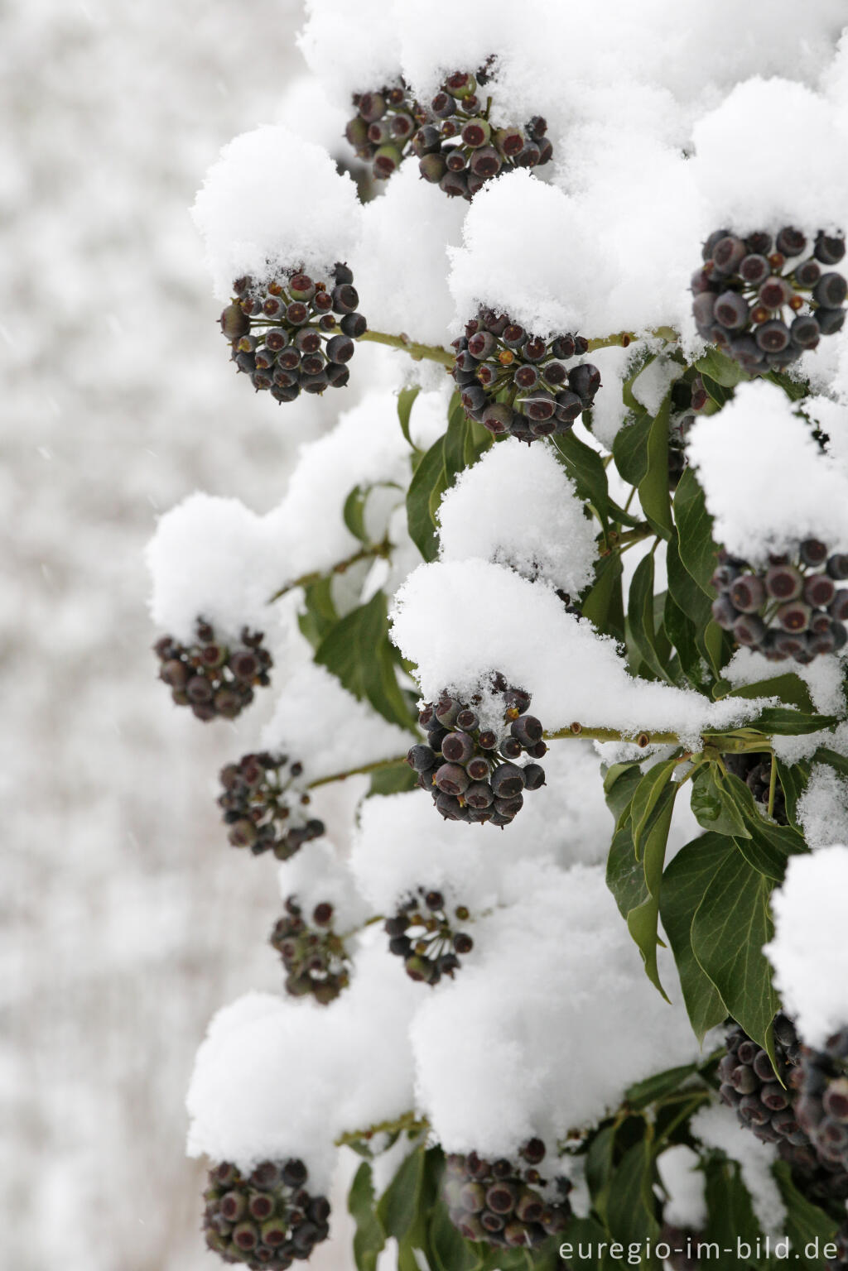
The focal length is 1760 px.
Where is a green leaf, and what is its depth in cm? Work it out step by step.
Position in the image: (681, 918)
Opposite edges: (693, 841), (698, 1040)
Span in the image = sqrt((698 - 693)^2 + (1040 - 841)^2) = 199 px
True span ≈ 5.2 cm
Distance from the camera = focal length * true span / span in the image = 1760 * 5.2 / 199 = 46.0 cm
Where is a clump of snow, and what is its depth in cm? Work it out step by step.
Position in the image: (537, 654)
Opposite edges: (397, 597), (735, 725)
Span in the image = sqrt((735 - 397)^2 + (725 - 597)^2) = 361 px
True span ≈ 8.8 cm
Distance from the camera = focal length * true span / span in the image = 1760 * 8.8 / 361 = 42.9 cm
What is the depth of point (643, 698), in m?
0.44
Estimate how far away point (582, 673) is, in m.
0.43
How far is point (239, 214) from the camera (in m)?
0.44
